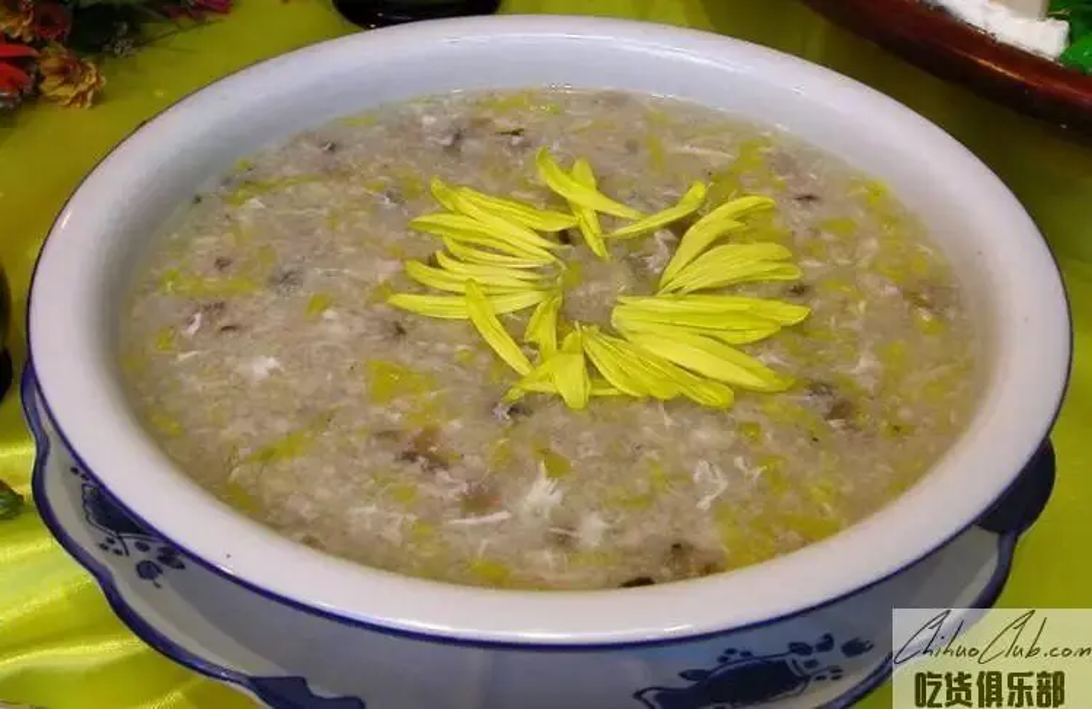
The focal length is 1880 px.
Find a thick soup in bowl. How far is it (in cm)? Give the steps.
Location: (551, 338)
Edge pixels: (125, 332), (976, 350)
Size in pixels = sqrt((976 - 125)^2 + (350 - 332)^2) = 851 px
Real size ≈ 21.2 cm
Depth = focal length * real size / size in pixels = 1880 * 21.2 / 851 = 46.8 cm
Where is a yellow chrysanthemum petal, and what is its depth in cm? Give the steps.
Location: (719, 306)
Edge pixels: (618, 300), (810, 312)
Size in pixels = sqrt((810 - 618)^2 + (312 - 300)^2) = 192 px
Real size ≈ 4.8 cm
Depth = focal length * real size / size in pixels = 1880 * 4.8 / 192 = 47.0 cm
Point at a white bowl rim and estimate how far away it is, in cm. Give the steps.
Location: (543, 613)
Edge pixels: (48, 409), (1053, 417)
Size in pixels = sqrt((1053 - 48)^2 + (417 - 409)^2) = 1005 px
Real size ≈ 21.3 cm
Depth = focal length * real size / size in pixels = 1880 * 21.3 / 1005 = 39.8 cm
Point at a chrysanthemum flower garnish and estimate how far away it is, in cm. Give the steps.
Location: (639, 326)
Edge pixels: (406, 262), (797, 323)
Size in pixels = sqrt((797 - 406)^2 + (323 - 262)^2) = 396 px
Real size ≈ 9.9 cm
Depth = focal length * real size / size in pixels = 1880 * 9.9 / 396 = 47.0 cm
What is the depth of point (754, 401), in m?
0.457
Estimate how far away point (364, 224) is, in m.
0.511
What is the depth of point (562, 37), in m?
0.560
